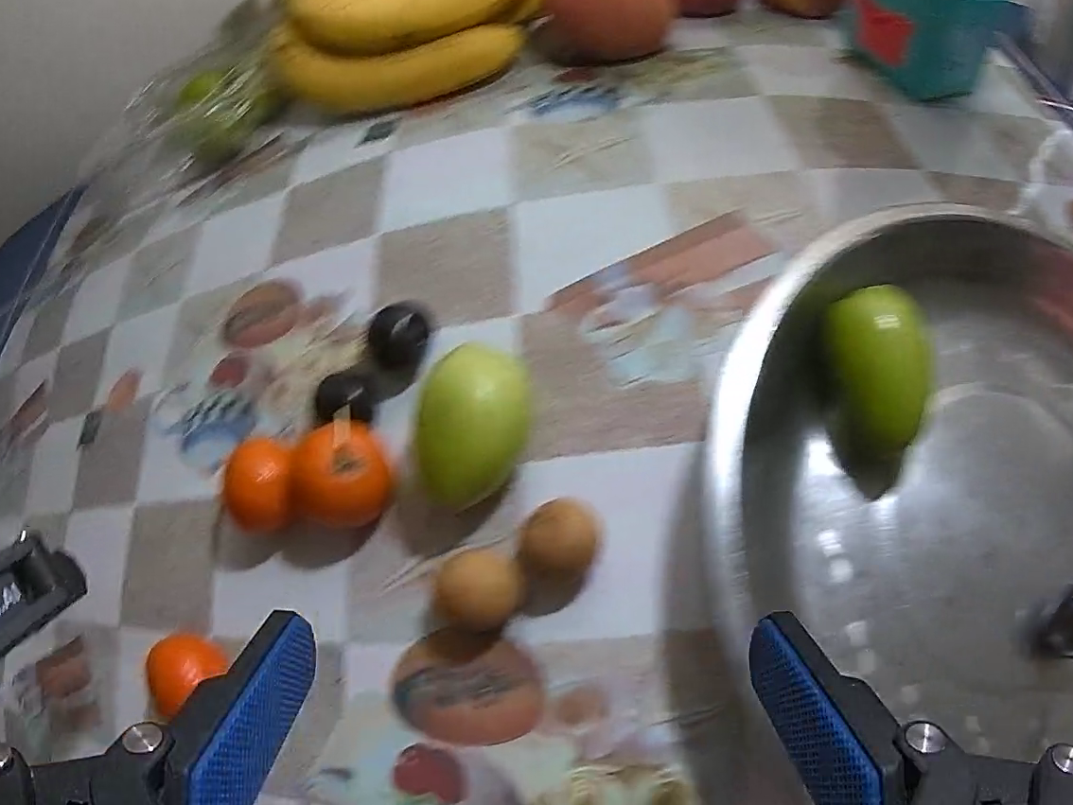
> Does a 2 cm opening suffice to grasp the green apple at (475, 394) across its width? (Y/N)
N.
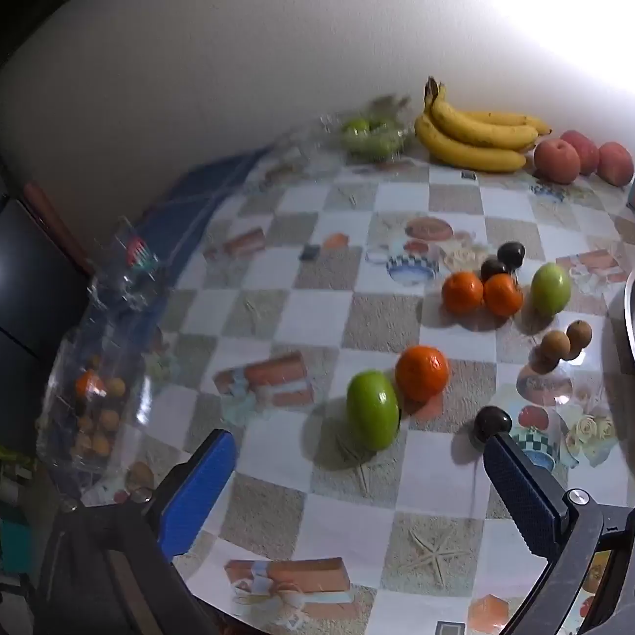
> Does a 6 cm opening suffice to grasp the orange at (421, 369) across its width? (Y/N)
Y.
